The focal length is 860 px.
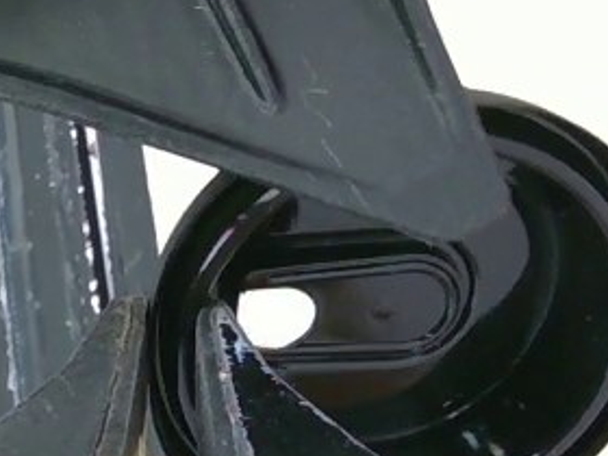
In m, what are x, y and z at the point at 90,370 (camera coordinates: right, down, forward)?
(-0.027, 0.018, 0.106)

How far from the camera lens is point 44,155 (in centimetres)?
46.2

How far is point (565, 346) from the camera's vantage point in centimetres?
15.1

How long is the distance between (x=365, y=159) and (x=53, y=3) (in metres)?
0.048

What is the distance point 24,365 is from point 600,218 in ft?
1.236

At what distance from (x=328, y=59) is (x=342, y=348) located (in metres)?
0.053

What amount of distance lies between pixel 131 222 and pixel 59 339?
2.95 inches

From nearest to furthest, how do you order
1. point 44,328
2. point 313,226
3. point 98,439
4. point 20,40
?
point 98,439 → point 20,40 → point 313,226 → point 44,328

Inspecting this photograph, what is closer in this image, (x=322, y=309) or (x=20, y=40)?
(x=20, y=40)

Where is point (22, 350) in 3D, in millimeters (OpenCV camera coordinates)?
(-154, 67, 453)

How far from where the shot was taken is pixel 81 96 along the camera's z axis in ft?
0.360

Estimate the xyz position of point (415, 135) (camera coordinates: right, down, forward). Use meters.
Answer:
(0.015, -0.013, 0.123)

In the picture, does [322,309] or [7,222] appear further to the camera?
[7,222]

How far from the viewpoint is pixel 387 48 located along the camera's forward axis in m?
0.120

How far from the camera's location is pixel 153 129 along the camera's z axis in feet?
0.375

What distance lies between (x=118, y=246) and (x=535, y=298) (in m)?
0.315

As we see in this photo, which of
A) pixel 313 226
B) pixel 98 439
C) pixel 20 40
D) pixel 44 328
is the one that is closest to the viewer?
pixel 98 439

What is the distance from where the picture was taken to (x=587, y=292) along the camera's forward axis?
0.481ft

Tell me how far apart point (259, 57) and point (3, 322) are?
1.264ft

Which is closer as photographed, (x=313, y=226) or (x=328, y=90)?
(x=328, y=90)

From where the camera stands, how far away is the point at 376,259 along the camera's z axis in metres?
0.146

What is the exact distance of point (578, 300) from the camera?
0.487 ft

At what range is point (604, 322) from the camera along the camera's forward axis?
144 millimetres
